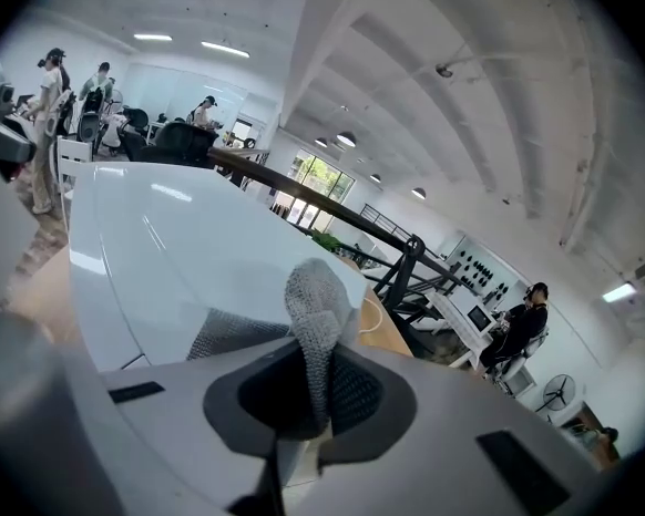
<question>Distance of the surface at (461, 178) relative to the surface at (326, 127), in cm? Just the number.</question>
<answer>501.1</answer>
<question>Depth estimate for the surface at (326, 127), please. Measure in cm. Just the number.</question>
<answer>529.9</answer>
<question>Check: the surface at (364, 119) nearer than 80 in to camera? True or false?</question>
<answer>False</answer>
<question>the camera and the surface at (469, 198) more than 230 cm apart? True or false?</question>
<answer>True</answer>
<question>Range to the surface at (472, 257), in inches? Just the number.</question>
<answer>180.0</answer>
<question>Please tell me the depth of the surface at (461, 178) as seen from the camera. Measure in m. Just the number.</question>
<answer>4.252</answer>
